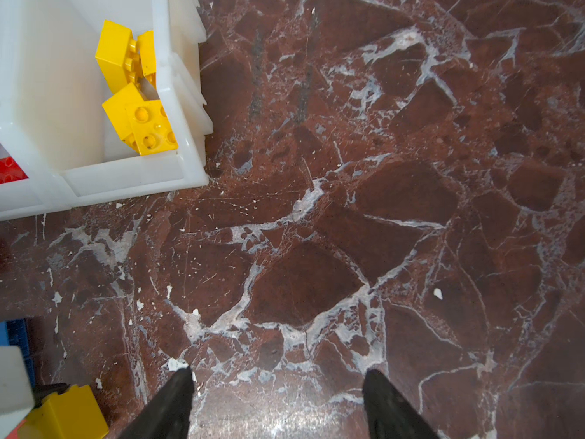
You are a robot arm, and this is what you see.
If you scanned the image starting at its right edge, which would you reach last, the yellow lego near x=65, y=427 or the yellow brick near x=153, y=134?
The yellow lego
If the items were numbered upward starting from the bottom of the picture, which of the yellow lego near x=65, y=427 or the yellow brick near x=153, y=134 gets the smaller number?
The yellow lego
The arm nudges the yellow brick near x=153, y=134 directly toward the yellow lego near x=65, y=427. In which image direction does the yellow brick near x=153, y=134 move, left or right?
Left
